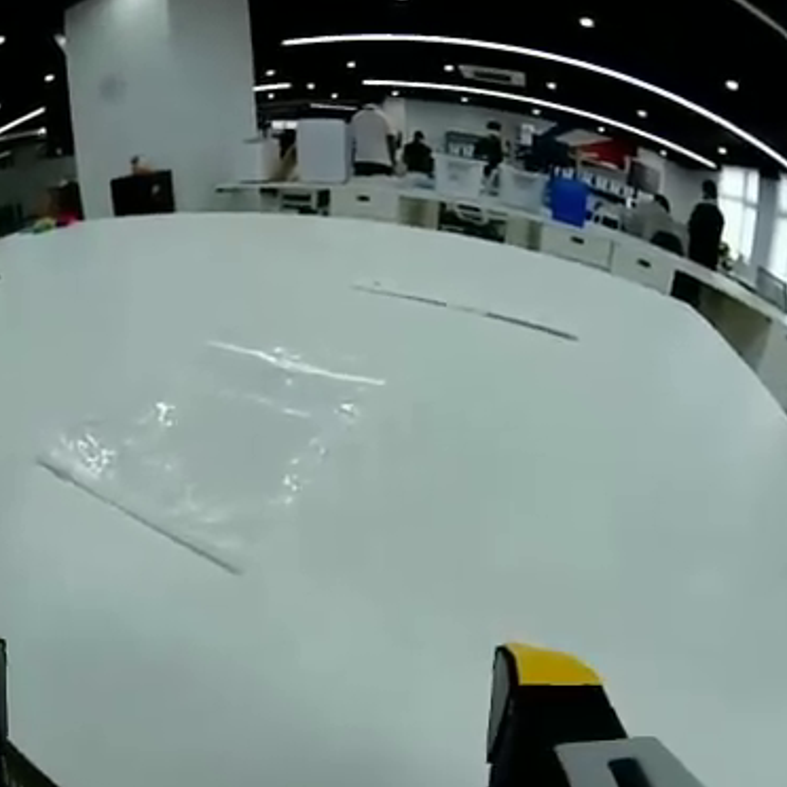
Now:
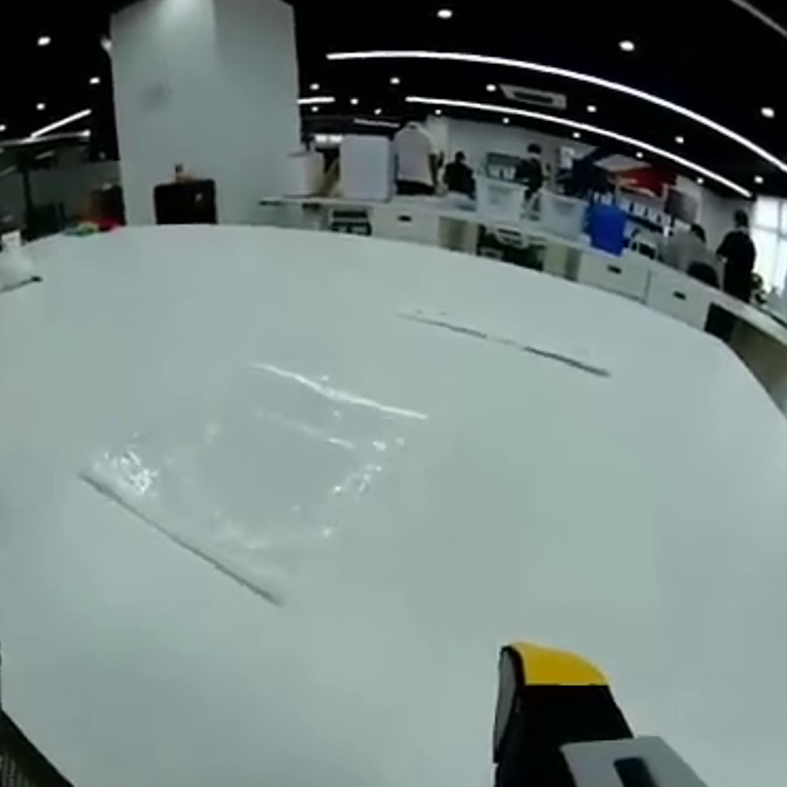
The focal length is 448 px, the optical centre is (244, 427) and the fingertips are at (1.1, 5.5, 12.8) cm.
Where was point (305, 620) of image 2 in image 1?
[268, 590]
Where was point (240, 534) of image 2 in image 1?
[198, 508]
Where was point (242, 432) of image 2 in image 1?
[199, 409]
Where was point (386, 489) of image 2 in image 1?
[345, 458]
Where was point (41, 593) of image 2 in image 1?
[5, 578]
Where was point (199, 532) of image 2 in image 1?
[157, 508]
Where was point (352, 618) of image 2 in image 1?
[316, 586]
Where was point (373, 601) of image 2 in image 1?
[337, 568]
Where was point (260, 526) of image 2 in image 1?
[220, 500]
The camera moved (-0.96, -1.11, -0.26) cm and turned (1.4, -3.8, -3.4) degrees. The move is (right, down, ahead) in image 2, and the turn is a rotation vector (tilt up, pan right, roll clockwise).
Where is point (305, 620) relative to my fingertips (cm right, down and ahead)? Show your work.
Same point in image 1: (268, 590)
Lens distortion: too large to triangulate
Depth: about 20.1 cm
Right of the camera: about 3.0 cm
Down from the camera: about 9.4 cm
From the fingertips = (right, down, depth) - fingertips = (3.0, 9.4, 20.1) - (1.1, 5.5, 12.8) = (1.9, 3.9, 7.3) cm
Between the fingers? no
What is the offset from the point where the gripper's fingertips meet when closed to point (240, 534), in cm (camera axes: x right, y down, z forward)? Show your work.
Same point in image 1: (198, 508)
Lens distortion: small
With the camera's turn undone = (198, 508) rotated by (-1.4, 3.8, 3.4) degrees = (223, 517)
Disparity in x = 223 - 240 = -17 px
Pixels from centre = 223 - 244 = -21 px
Depth = (focal length * move right - pixels from centre * move ahead) / disparity = (448 * (-0.96) - (-21) * (-0.26)) / (-17) = (-430.08 - 5.46) / (-17) = -435.54 / (-17) = 25.6 cm
Right of the camera = (x - centre x) * depth / focal length = (240 - 244) * 25.6 / 448 = -0.2 cm
Down from the camera = (y - centre y) * depth / focal length = (534 - 427) * 25.6 / 448 = 6.1 cm
From the fingertips = (right, down, depth) - fingertips = (-0.2, 6.1, 25.6) - (1.1, 5.5, 12.8) = (-1.3, 0.6, 12.8) cm
Between the fingers? no
